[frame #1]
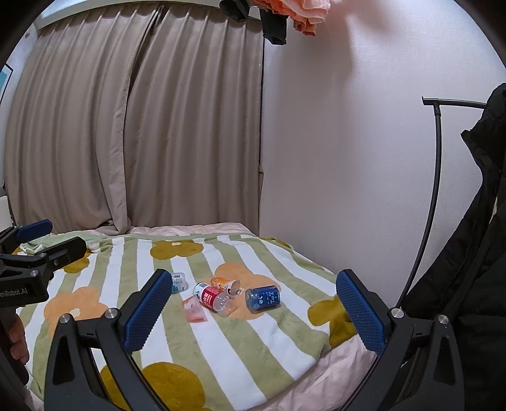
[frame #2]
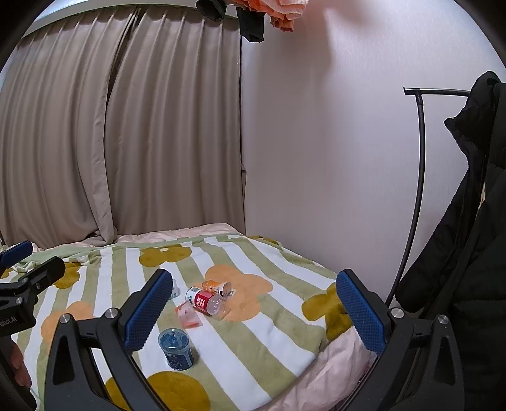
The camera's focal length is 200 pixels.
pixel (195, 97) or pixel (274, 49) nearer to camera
pixel (274, 49)

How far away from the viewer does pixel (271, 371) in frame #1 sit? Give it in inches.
12.0

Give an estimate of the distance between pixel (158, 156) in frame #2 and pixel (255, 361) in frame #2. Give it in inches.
46.5

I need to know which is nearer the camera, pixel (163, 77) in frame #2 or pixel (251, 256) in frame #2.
pixel (251, 256) in frame #2

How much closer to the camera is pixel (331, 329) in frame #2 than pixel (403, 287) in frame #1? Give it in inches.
3.5

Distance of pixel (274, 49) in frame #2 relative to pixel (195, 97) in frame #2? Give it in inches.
23.7

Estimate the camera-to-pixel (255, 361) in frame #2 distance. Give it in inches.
13.1

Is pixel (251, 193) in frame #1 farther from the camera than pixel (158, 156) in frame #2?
yes

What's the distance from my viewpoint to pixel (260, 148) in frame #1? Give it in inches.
52.0

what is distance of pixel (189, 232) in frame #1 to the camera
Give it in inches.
44.2

